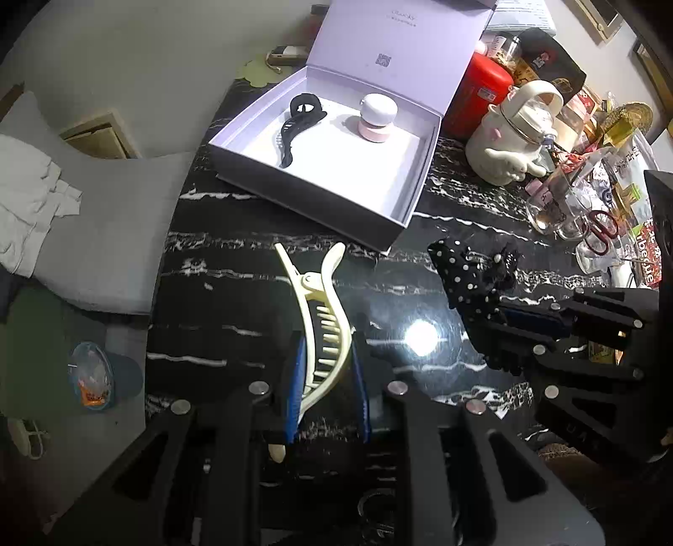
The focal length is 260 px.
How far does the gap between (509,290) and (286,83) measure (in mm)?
424

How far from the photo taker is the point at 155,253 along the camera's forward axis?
53.0 cm

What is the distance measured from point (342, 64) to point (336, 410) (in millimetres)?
448

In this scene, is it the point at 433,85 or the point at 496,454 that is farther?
the point at 433,85

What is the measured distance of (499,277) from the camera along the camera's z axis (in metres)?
0.270

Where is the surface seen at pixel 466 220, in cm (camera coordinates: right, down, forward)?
(18.8, -6.6, 31.2)

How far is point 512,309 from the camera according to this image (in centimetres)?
12.8

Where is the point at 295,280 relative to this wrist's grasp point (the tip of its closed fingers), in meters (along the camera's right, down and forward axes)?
(-0.017, -0.028, 0.009)

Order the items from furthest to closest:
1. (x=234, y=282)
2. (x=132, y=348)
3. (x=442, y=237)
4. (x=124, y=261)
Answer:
(x=132, y=348) > (x=124, y=261) > (x=442, y=237) > (x=234, y=282)

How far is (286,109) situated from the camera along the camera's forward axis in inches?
13.32

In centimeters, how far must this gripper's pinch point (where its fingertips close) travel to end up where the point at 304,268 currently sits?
13.7

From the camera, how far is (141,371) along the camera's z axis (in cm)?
78.4

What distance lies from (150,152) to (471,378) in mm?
1010

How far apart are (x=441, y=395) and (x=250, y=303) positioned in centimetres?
21.8

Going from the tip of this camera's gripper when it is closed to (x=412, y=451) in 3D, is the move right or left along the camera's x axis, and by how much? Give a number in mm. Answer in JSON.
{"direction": "right", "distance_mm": 22}

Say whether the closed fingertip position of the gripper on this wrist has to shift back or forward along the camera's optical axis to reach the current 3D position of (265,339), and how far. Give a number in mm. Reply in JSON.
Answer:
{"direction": "forward", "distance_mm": 101}

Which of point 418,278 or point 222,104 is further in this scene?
point 222,104

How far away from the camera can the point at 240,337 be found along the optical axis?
0.229 meters

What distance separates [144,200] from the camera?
571 millimetres

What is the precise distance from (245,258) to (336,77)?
305 mm

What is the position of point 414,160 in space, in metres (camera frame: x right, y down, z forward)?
(0.122, -0.154, 0.331)

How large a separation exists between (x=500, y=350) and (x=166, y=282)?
0.296 m

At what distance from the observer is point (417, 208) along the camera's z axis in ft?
1.004

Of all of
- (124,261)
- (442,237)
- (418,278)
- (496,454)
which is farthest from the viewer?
(124,261)

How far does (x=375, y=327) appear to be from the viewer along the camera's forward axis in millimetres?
248

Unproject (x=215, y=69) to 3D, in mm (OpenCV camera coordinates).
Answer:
(-270, -477, 435)

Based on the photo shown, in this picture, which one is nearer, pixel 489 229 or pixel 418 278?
pixel 418 278
